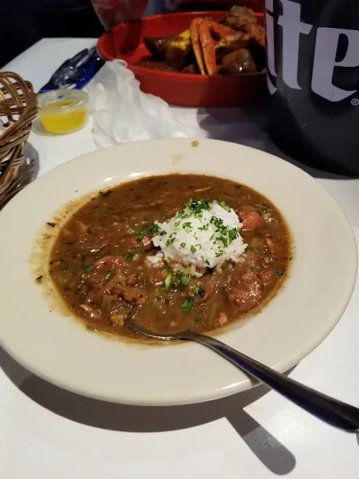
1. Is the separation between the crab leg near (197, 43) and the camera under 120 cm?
yes
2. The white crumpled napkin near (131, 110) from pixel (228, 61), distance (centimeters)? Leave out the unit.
13.5
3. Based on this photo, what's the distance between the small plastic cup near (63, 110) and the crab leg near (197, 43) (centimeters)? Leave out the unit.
19.4
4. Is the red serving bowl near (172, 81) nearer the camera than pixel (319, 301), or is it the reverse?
pixel (319, 301)
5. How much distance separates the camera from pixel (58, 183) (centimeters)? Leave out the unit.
67.8
